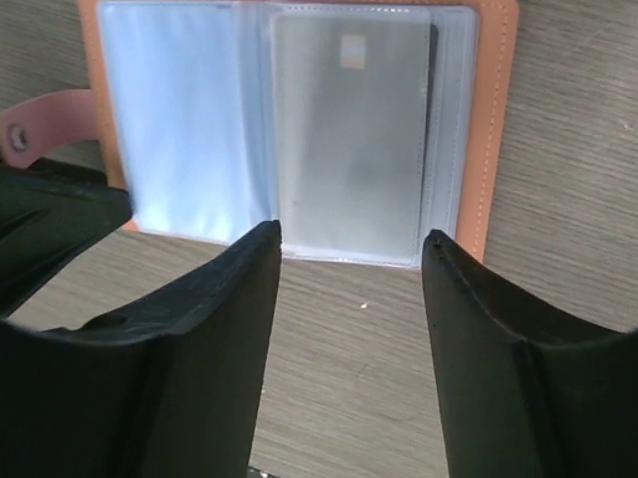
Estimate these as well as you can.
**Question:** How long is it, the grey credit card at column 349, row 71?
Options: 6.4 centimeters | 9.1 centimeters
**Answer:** 9.1 centimeters

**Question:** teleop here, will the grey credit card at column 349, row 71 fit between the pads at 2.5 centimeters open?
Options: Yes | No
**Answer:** No

